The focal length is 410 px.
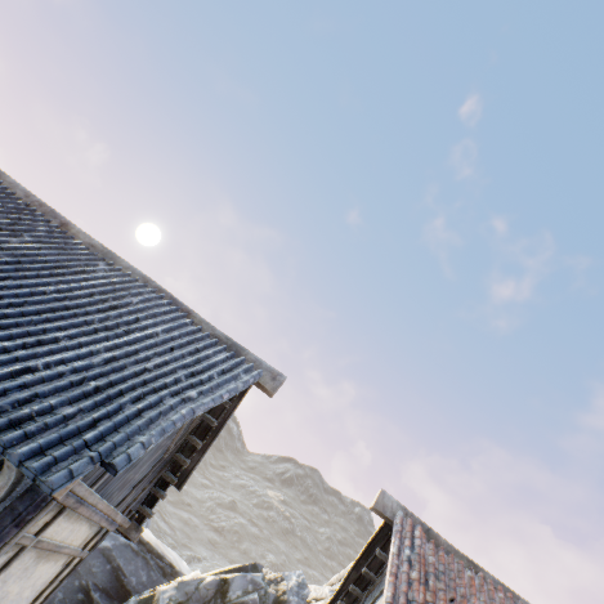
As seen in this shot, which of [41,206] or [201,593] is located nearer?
[41,206]

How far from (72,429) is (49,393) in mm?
563

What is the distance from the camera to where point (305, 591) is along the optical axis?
13.3m

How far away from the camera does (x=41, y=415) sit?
4171 mm

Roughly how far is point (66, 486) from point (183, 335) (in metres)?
3.32

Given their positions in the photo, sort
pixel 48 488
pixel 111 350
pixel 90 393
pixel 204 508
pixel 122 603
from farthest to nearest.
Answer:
pixel 204 508
pixel 122 603
pixel 111 350
pixel 90 393
pixel 48 488

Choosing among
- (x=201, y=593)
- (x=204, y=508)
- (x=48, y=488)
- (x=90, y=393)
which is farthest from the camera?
(x=204, y=508)

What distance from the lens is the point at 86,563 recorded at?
1384 centimetres

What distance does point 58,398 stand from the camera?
14.5 feet

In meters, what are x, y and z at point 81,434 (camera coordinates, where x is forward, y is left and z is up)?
(4.20, 2.15, -1.33)

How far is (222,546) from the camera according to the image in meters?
54.5

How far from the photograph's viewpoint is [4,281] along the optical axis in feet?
19.1

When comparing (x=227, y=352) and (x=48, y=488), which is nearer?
(x=48, y=488)

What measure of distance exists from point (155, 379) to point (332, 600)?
5337mm

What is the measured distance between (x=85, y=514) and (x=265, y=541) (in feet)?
236

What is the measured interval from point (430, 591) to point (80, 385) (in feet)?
17.9

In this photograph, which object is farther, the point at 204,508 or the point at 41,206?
the point at 204,508

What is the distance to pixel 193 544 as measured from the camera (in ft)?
158

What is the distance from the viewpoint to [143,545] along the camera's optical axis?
15698 millimetres

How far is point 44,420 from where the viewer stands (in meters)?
4.09

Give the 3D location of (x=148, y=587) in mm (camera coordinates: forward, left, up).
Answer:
(14546, 5323, -10117)

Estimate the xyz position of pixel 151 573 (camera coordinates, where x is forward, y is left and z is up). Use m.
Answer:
(14.85, 5.34, -9.81)

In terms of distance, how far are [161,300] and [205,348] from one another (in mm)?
1327
